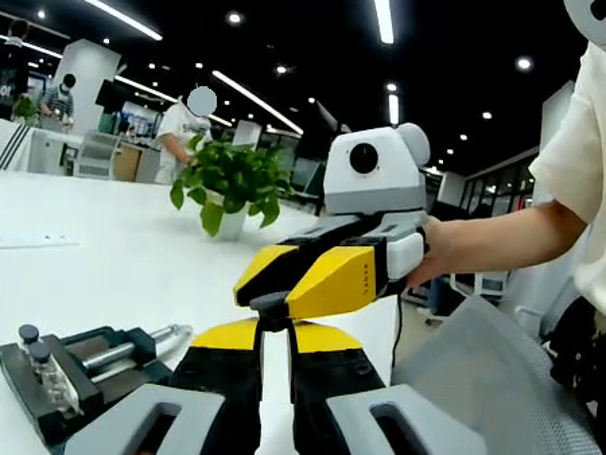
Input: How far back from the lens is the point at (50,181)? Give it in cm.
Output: 67.1 cm
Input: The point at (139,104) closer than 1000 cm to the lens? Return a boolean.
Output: true
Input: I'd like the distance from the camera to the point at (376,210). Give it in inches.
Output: 8.1 in
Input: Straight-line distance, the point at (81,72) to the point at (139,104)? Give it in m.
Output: 1.573 m
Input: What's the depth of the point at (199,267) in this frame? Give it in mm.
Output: 547 mm
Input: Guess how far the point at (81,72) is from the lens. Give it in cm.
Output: 332.7 cm
